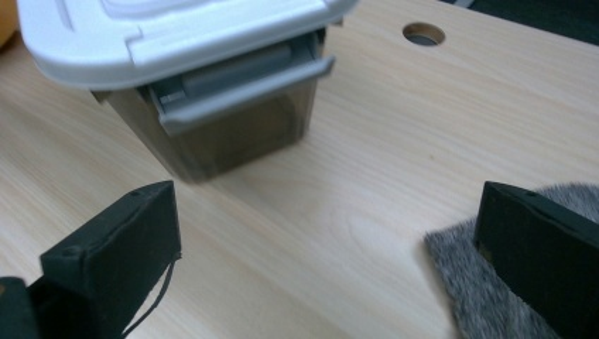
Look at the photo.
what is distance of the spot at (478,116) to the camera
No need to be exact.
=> 0.29 meters
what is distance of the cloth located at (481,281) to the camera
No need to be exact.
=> 0.19 meters
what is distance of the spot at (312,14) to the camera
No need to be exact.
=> 0.15 meters
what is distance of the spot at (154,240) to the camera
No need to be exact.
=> 0.07 meters
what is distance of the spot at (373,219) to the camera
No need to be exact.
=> 0.23 meters
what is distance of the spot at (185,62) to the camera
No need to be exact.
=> 0.14 meters
